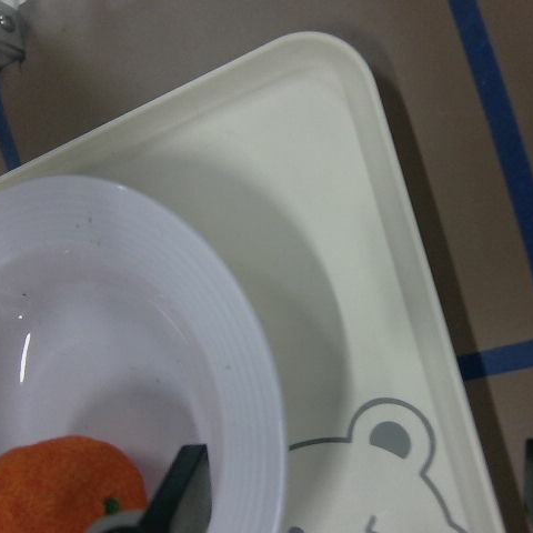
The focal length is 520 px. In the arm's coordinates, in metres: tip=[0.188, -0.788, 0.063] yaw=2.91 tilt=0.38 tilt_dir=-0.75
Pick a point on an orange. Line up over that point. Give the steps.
Orange: pixel (54, 485)
Going straight down, the gripper lands at: (396, 417)
Error right in the image ≈ -0.122 m
Error up in the image ≈ -0.020 m
Image right, in the arm's axes = (cos(yaw), sin(yaw)) = (cos(2.91), sin(2.91)) = (-0.973, 0.230)
Image up, in the arm's axes = (-sin(yaw), cos(yaw)) = (-0.230, -0.973)
Move = error right * image right + error up * image up = -0.122 * (-0.973, 0.230) + (-0.020) * (-0.230, -0.973) = (0.123, -0.009) m
Target = tip + move = (0.188, -0.788) + (0.123, -0.009) = (0.311, -0.797) m
Distance to move = sqrt(0.123^2 + (-0.009)^2) = 0.123 m
Already lined up (within 0.02 m)? 0.123 >= 0.02, so no
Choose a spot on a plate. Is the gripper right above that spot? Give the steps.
Plate: pixel (114, 332)
Going straight down, the gripper lands at: (396, 417)
Error right in the image ≈ -0.132 m
Error up in the image ≈ 0.035 m
Image right, in the arm's axes = (cos(yaw), sin(yaw)) = (cos(2.91), sin(2.91)) = (-0.973, 0.230)
Image up, in the arm's axes = (-sin(yaw), cos(yaw)) = (-0.230, -0.973)
Move = error right * image right + error up * image up = -0.132 * (-0.973, 0.230) + 0.035 * (-0.230, -0.973) = (0.120, -0.064) m
Target = tip + move = (0.188, -0.788) + (0.120, -0.064) = (0.308, -0.852) m
Distance to move = sqrt(0.120^2 + (-0.064)^2) = 0.136 m
Lined up (within 0.02 m)? 0.136 >= 0.02, so no
